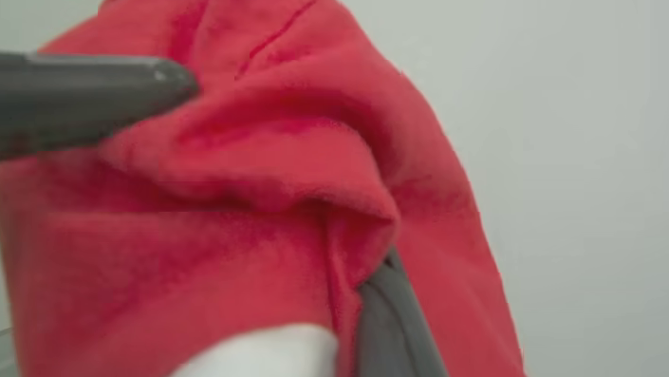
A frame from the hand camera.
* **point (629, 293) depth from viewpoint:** 54.7 cm
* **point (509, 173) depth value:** 60.8 cm
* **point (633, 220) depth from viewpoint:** 52.5 cm
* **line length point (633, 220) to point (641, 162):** 6.8 cm
